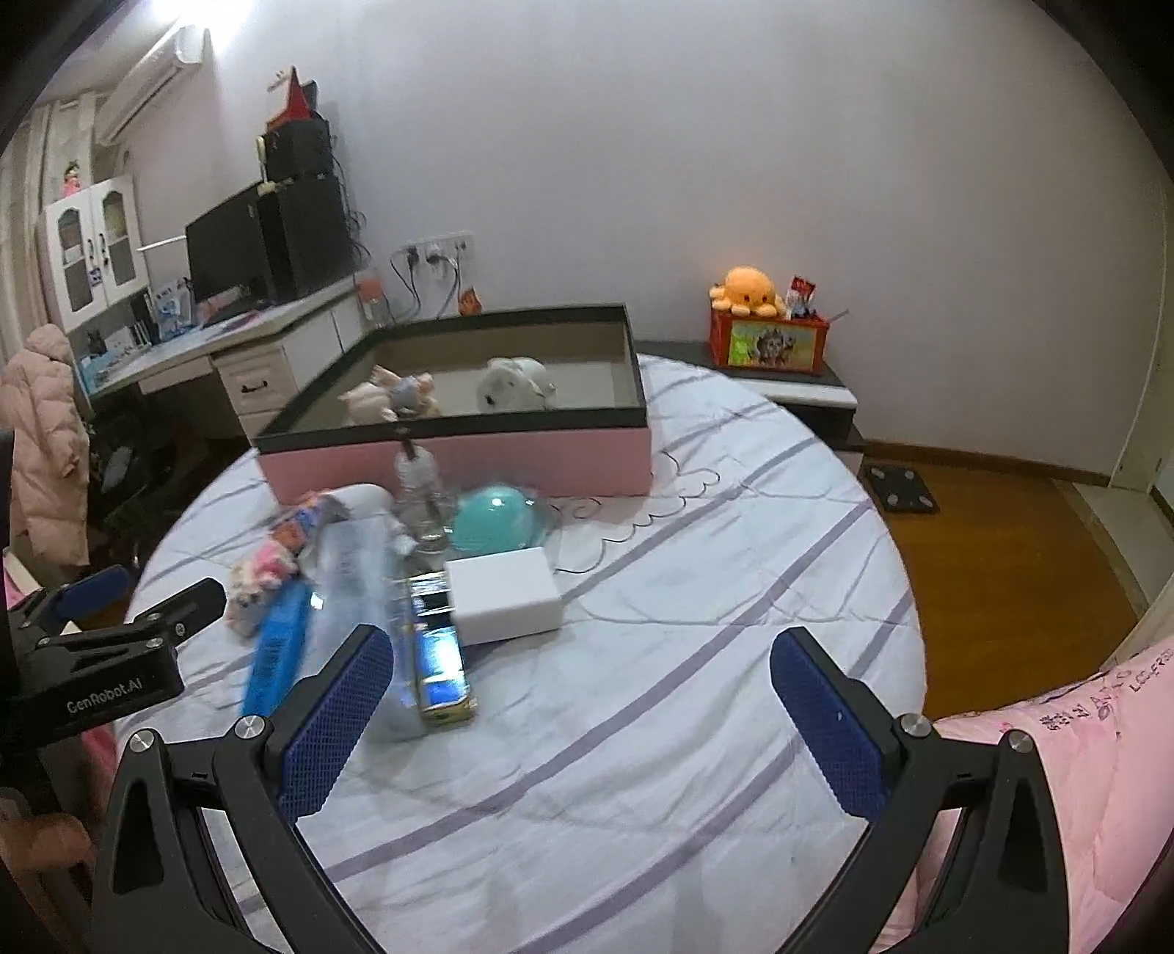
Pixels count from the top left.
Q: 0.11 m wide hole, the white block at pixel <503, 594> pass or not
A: yes
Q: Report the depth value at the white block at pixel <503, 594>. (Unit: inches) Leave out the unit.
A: 7.8
